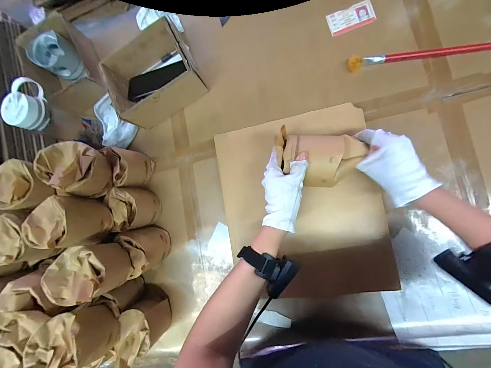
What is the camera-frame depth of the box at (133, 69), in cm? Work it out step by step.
Opposite edges: (111, 102), (190, 52)
Actual span parallel to the image plane ≈ 21.7 cm
Span in the image = √((190 - 111)² + (102 - 52)²) = 93 px
Focal length ≈ 210 px
Depth = focal length × actual span / span in the image = 210 × 21.7 / 93 = 49.0 cm
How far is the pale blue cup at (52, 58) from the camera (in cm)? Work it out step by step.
Opposite edges: (29, 42), (87, 75)
Actual span parallel to the image plane ≈ 17.3 cm
Span in the image = √((87 - 29)² + (75 - 42)²) = 67 px
Depth = focal length × actual span / span in the image = 210 × 17.3 / 67 = 54.2 cm
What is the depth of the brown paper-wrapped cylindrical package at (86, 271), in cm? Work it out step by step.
Opposite edges: (44, 293), (126, 250)
Actual span parallel to the image plane ≈ 16.4 cm
Span in the image = √((126 - 44)² + (293 - 250)²) = 93 px
Depth = focal length × actual span / span in the image = 210 × 16.4 / 93 = 37.0 cm
